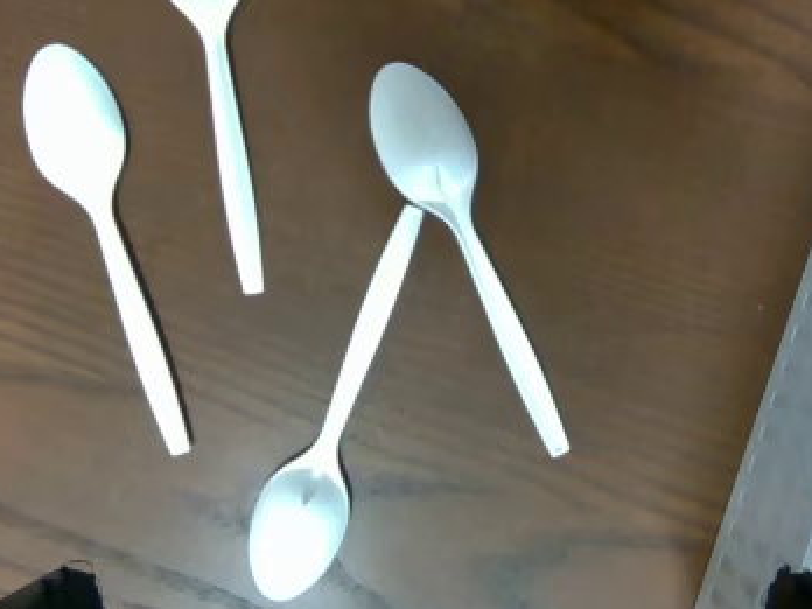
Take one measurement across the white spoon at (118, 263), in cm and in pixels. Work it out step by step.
Actual span: about 16.8 cm
Edges: (46, 46), (182, 453)
Apparent span = sqrt((182 - 46)^2 + (453 - 46)^2) = 429 px
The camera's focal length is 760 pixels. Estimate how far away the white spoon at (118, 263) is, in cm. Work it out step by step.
Depth = focal length * actual span / apparent span = 760 * 16.8 / 429 = 29.8 cm
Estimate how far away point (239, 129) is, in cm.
29.7
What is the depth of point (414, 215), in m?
0.30
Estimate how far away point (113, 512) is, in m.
0.30
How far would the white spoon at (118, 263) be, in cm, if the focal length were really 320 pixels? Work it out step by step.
Depth = focal length * actual span / apparent span = 320 * 16.8 / 429 = 12.5 cm
